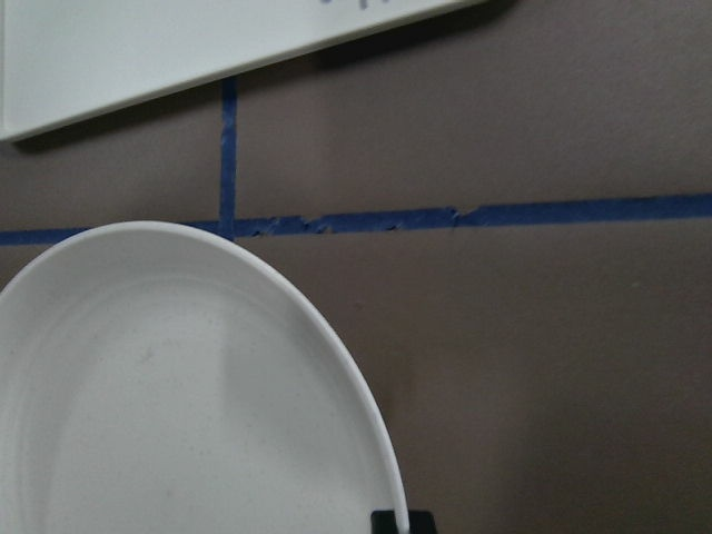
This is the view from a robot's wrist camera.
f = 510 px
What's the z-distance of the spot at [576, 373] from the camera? Approximately 8.6 in.
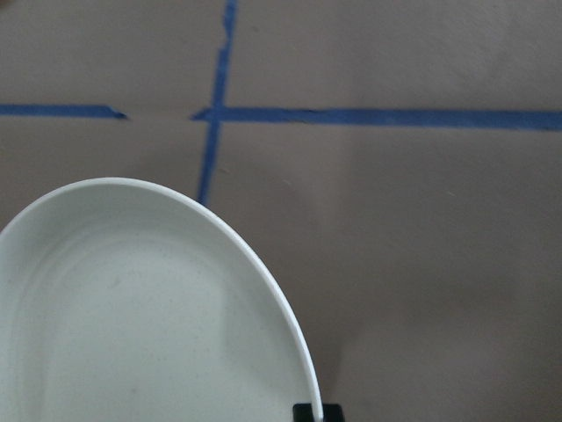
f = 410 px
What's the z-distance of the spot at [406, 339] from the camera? Approximately 8.4 in.
